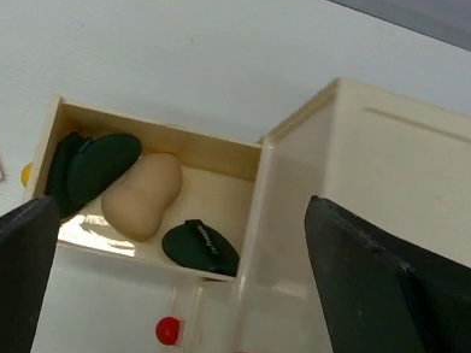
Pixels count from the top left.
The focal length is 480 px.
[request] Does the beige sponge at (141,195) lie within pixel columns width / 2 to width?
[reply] no
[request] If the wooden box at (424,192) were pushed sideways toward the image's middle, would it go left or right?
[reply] left
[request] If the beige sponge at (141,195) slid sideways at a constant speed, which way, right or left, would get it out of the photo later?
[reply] right
